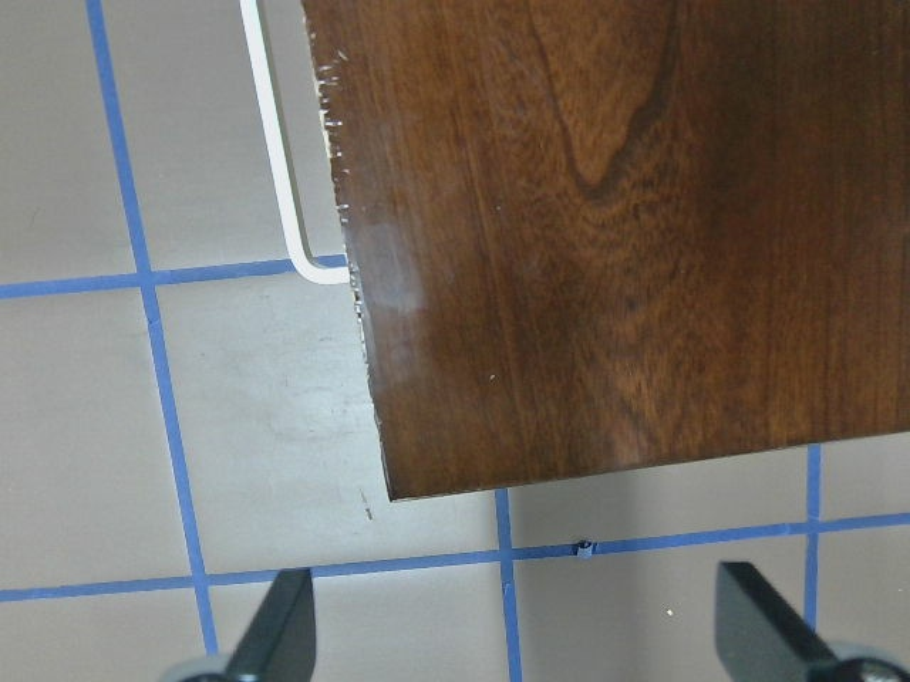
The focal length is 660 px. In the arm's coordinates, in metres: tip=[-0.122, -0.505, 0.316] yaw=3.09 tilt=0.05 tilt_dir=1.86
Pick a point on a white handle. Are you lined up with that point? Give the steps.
White handle: pixel (276, 142)
Going straight down, the gripper lands at: (486, 439)
Gap right in the image ~ -0.092 m
Gap up in the image ~ 0.126 m
Image right, in the arm's axes = (cos(yaw), sin(yaw)) = (cos(3.09), sin(3.09)) = (-0.999, 0.052)
Image up, in the arm's axes = (-sin(yaw), cos(yaw)) = (-0.052, -0.999)
Move = gap right * image right + gap up * image up = -0.092 * (-0.999, 0.052) + 0.126 * (-0.052, -0.999) = (0.085, -0.131) m
Goal = tip + move = (-0.122, -0.505) + (0.085, -0.131) = (-0.037, -0.636) m
Distance to move = sqrt(0.085**2 + (-0.131)**2) = 0.156 m
Lined up (within 0.02 m)? 0.156 >= 0.02, so no
